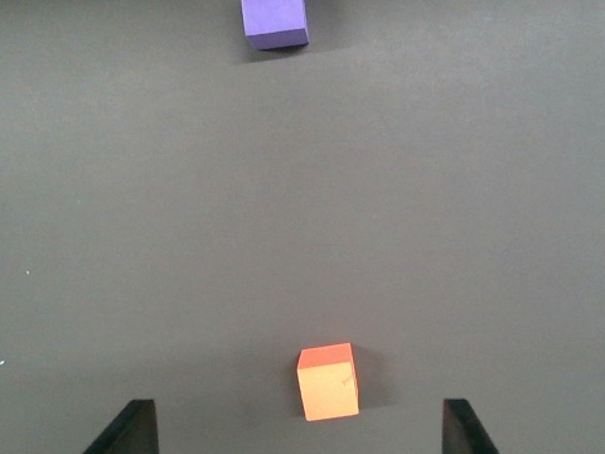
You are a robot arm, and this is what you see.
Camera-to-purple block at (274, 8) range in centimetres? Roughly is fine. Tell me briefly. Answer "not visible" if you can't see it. 50 centimeters, roughly.
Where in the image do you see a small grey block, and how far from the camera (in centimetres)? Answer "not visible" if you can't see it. not visible
